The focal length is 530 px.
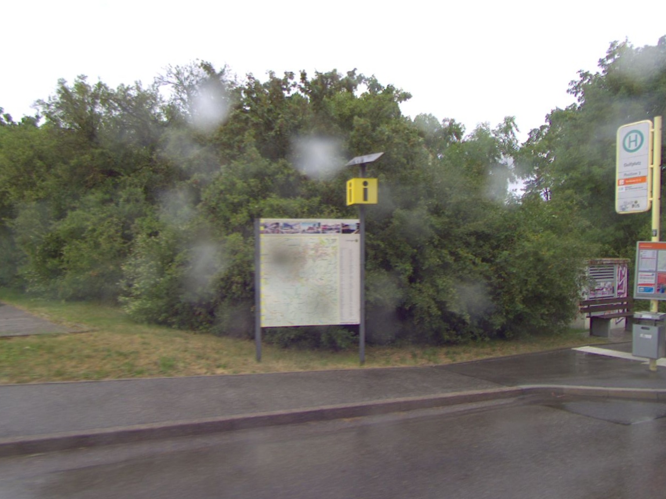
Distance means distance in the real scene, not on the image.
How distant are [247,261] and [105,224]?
539 centimetres

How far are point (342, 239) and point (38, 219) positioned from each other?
1096 cm

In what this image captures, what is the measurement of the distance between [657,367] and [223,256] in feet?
22.5

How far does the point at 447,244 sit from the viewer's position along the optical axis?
9.91 m

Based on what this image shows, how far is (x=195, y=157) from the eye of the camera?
11061 millimetres

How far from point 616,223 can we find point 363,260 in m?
17.9

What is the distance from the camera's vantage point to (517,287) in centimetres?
1023

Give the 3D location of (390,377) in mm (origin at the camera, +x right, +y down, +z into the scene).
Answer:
(1015, 2209, 9500)

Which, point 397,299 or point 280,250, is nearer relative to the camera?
point 280,250

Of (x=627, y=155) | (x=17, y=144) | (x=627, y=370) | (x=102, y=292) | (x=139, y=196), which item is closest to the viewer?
(x=627, y=370)

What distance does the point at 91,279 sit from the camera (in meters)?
12.1

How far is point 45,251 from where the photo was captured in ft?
50.3

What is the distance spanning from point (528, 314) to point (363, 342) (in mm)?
3370

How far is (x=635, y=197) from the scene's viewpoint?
8.64 meters

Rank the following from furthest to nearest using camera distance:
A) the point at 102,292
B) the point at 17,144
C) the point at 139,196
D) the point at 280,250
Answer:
the point at 17,144
the point at 139,196
the point at 102,292
the point at 280,250

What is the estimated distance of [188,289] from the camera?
9475 millimetres

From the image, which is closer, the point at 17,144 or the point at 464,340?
the point at 464,340

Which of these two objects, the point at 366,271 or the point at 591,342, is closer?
the point at 366,271

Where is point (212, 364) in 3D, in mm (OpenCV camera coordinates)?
(-1612, 1480, 6891)

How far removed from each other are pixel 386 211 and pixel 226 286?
3465mm

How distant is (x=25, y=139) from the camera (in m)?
16.1

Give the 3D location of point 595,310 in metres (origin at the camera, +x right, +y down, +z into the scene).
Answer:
(7.07, 1.63, 14.96)

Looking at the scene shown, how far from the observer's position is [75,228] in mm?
13032
